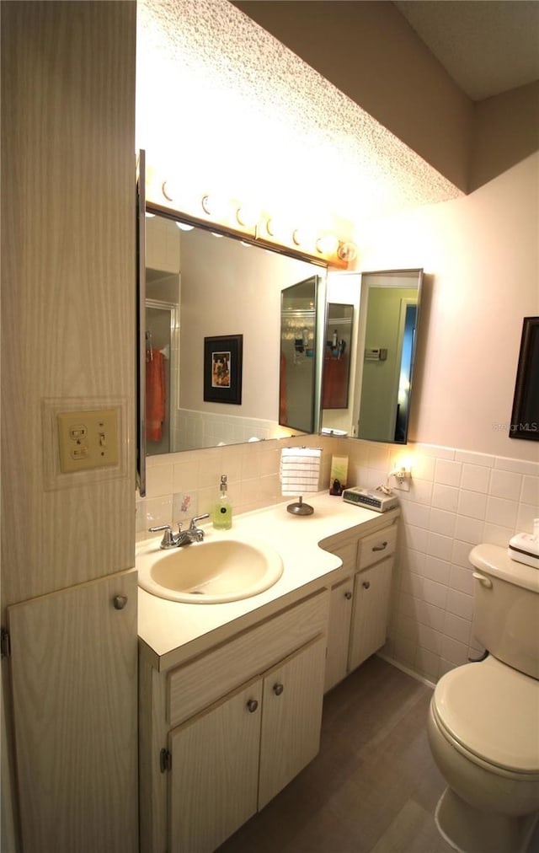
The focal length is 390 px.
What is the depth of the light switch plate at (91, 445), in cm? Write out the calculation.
Opposite edges: (86, 410), (86, 471)
Actual size ≈ 12.5 cm
Size in the image = 471 - 410 = 61 px
Depth = focal length × actual size / size in the image = 390 × 12.5 / 61 = 79.9 cm
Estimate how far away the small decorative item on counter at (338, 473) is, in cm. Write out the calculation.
Opposite edges: (340, 455), (337, 496)
Actual size ≈ 21.7 cm
Size in the image = √((340 - 337)² + (496 - 455)²) = 41 px
Depth = focal length × actual size / size in the image = 390 × 21.7 / 41 = 206.4 cm
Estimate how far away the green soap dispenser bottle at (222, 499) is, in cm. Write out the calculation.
Opposite edges: (222, 474), (224, 530)
Actual size ≈ 21.8 cm
Size in the image = √((224 - 222)² + (530 - 474)²) = 56 px
Depth = focal length × actual size / size in the image = 390 × 21.8 / 56 = 151.8 cm
